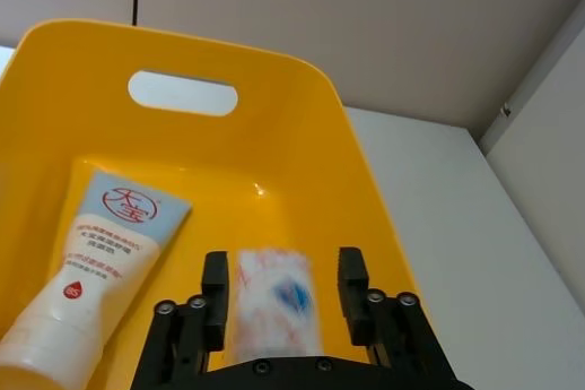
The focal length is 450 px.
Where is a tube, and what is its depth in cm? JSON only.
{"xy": [40, 369], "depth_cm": 18.4}
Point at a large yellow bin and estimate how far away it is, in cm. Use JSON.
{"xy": [273, 174], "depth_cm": 34.0}
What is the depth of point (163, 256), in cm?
28.5
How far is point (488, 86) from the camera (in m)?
0.455
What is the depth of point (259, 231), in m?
0.320
